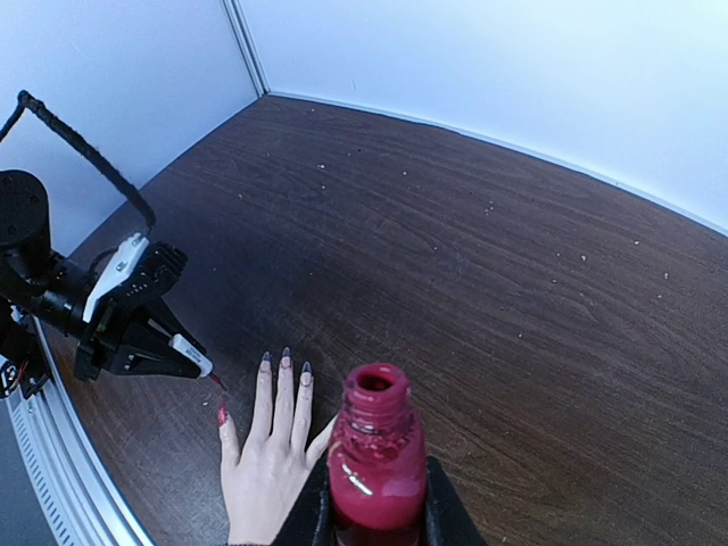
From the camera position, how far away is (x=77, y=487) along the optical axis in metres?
0.322

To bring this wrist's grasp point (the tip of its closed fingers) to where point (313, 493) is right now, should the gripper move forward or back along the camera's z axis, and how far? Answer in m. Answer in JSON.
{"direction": "back", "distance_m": 0.024}

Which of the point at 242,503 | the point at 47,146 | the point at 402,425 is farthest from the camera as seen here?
the point at 47,146

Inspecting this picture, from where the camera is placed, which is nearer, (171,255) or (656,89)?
(171,255)

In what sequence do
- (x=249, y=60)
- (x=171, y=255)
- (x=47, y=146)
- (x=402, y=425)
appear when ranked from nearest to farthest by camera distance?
(x=402, y=425) → (x=171, y=255) → (x=47, y=146) → (x=249, y=60)

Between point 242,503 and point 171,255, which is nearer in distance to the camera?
point 171,255

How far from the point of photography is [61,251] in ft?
2.074

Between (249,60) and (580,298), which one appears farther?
(249,60)

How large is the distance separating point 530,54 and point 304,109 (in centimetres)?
47.3

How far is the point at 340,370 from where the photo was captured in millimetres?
383

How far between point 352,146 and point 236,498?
0.543 m

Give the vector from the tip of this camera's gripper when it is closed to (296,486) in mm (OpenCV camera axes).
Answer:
(-64, 130, 200)

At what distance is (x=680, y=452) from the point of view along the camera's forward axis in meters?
0.255

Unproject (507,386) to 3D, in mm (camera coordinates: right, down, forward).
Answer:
(132, 110, 341)

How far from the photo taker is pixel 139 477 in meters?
0.331

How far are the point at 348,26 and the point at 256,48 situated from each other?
1.003ft

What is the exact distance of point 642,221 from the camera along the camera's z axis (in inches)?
16.94

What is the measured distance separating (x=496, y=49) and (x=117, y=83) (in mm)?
706

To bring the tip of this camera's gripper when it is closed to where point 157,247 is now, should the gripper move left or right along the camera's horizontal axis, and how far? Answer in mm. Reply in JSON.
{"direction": "left", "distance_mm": 138}

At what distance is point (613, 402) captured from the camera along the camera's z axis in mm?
305

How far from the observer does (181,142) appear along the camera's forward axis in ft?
2.570

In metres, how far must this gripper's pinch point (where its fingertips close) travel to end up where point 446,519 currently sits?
0.034

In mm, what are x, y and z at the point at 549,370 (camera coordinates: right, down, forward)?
(177, 97, 342)

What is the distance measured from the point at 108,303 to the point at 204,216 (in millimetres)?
365

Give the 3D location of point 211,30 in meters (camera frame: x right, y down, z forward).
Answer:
(-0.360, -0.547, 0.710)

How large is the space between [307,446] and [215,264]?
0.293 meters

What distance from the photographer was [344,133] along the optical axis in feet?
2.164
